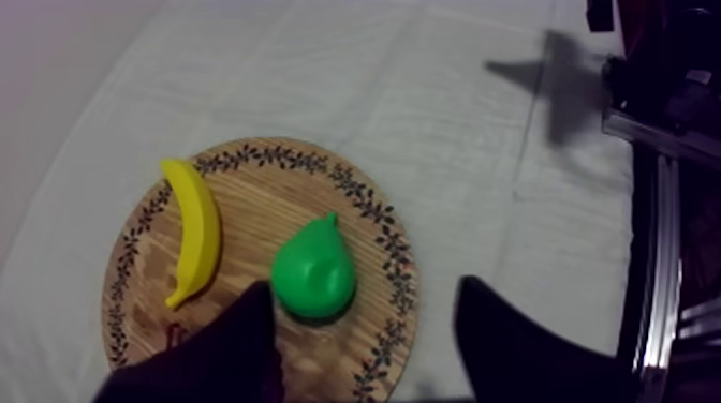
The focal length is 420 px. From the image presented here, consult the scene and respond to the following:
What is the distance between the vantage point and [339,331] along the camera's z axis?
0.347 m

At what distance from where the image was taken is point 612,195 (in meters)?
0.366

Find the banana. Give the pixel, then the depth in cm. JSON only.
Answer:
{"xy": [195, 227], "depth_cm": 36.9}

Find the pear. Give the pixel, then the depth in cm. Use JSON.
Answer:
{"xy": [312, 273], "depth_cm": 31.6}

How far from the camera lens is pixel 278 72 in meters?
0.496

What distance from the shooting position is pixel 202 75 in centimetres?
51.7

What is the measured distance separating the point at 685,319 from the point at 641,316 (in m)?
0.053

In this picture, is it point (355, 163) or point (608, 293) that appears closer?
point (608, 293)

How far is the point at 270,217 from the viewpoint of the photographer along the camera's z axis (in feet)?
1.330

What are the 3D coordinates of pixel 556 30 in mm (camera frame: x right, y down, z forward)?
(259, -231, 470)

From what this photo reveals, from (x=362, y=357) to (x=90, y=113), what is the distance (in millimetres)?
524

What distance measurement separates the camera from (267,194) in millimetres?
415

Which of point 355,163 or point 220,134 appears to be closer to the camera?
point 355,163

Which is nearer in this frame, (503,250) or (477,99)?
(503,250)

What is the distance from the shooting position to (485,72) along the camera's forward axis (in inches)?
17.80

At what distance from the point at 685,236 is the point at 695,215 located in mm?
32

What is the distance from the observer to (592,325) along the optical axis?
12.54 inches

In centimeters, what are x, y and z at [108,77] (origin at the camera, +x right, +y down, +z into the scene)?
(-39.8, -20.2, 54.7)

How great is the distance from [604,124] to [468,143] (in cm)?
16.0
